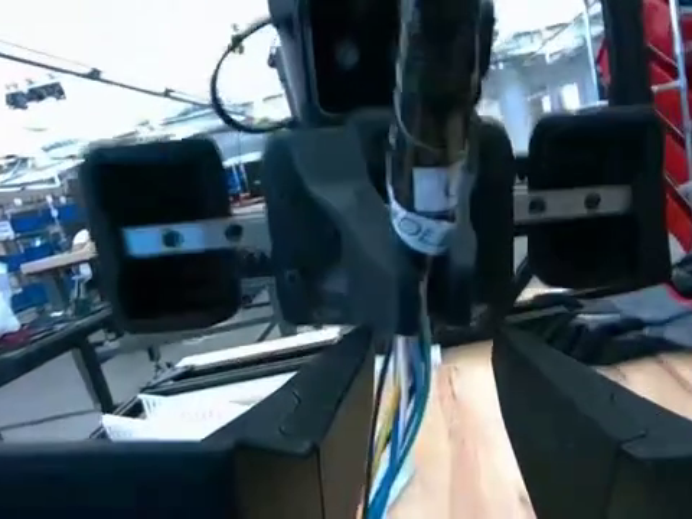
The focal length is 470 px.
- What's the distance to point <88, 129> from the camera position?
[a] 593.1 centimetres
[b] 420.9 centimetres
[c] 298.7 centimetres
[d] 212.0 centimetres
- [b] 420.9 centimetres
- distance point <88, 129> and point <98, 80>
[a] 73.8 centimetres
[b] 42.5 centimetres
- [b] 42.5 centimetres
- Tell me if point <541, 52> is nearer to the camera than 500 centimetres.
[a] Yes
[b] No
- [a] Yes
